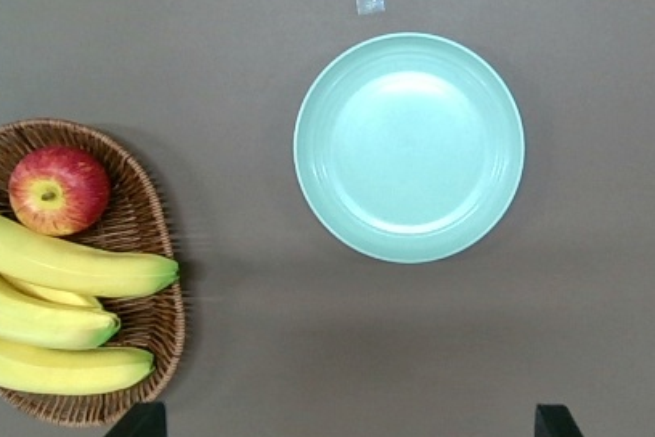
**Question:** Which way should the camera pan to bring the red apple to the middle of the frame: right or left?
Options: left | right
**Answer:** left

**Question:** Sharing only one half of the picture, left or right, which half would mostly show the wicker basket at column 132, row 224?
Options: left | right
**Answer:** left

**Question:** Which side of the red apple do I put my fingers on to slide it farther from the gripper, right or left, in the camera view?
Options: left | right
**Answer:** right

